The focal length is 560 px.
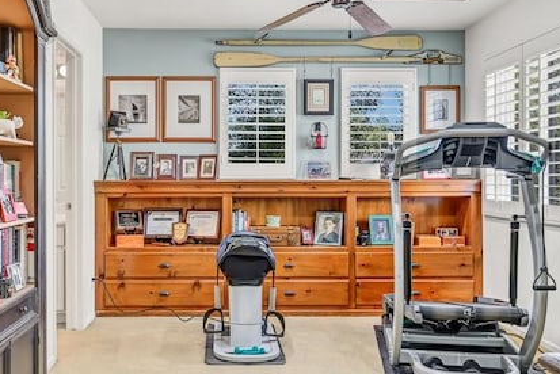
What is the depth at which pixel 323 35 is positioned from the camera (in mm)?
5871

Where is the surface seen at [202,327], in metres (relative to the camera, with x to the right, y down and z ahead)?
(-0.68, 1.23, 4.88)

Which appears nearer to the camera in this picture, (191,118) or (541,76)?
(541,76)

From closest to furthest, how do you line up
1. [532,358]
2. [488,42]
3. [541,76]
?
[532,358]
[541,76]
[488,42]

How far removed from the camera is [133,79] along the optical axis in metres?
5.55

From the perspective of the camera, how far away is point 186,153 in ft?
18.7

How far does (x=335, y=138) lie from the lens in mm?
5858

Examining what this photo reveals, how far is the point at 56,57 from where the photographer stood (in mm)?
4517

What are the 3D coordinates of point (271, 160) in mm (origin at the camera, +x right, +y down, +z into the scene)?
(-91, -271, 5761)

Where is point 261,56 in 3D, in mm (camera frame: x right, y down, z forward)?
(-200, -1332, 5709)

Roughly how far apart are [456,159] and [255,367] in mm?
1962

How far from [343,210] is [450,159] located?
80.8 inches

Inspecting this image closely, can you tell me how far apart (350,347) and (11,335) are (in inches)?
114

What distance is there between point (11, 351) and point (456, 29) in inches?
207

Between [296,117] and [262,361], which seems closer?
[262,361]

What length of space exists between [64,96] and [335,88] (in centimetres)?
270

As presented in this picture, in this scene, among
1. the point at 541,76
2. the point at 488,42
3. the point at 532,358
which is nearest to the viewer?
the point at 532,358

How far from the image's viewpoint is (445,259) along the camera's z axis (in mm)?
5615

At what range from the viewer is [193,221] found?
5.57m

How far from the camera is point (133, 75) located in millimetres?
5560

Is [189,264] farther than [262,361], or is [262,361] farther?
[189,264]

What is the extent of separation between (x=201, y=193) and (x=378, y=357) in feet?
7.17

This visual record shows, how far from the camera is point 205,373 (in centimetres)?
379
